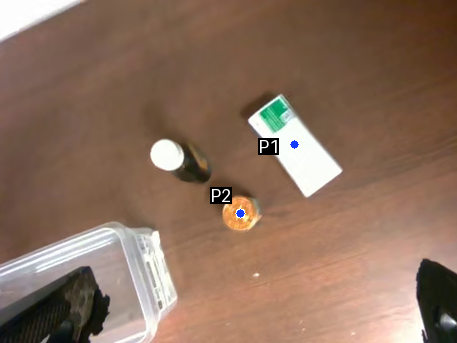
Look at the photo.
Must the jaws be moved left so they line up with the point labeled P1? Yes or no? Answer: no
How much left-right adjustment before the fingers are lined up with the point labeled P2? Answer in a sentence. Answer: That's 0.7 centimetres left.
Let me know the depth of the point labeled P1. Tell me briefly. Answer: About 38.6 centimetres.
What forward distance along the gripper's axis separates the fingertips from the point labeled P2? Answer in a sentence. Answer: The point labeled P2 is 23.8 centimetres ahead.
